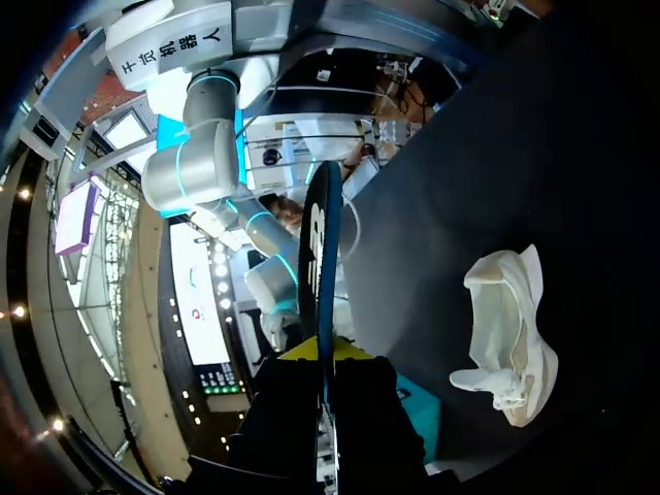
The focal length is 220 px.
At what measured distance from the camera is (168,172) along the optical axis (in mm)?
271

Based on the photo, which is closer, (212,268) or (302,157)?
(302,157)

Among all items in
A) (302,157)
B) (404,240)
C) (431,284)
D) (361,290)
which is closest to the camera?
(431,284)

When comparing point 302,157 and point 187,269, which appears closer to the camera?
point 302,157

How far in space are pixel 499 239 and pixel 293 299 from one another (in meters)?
0.44

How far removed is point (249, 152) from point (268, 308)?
3567mm

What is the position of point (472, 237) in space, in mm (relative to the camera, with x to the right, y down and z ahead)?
(253, -26, 322)

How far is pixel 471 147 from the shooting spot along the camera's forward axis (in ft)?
0.91

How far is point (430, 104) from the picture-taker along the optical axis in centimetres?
72.5

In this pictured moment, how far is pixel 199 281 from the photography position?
227.45 inches

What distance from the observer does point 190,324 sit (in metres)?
5.50

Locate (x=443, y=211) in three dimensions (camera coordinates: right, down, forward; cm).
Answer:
(22.8, -8.0, 38.2)

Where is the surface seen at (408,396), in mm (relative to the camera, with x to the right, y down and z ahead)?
(223, 398, 479)

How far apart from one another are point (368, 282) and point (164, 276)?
6.63 meters

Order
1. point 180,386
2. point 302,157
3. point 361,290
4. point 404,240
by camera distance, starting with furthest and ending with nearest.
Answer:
point 180,386 > point 302,157 > point 361,290 > point 404,240

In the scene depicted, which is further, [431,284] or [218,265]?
[218,265]

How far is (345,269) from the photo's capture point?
1035 millimetres

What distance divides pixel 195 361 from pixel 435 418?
24.054ft

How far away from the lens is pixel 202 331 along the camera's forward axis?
220.93 inches

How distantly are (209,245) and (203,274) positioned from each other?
907 millimetres

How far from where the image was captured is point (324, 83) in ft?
4.91

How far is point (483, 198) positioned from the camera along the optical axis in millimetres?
284

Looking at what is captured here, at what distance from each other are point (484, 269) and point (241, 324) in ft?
22.38
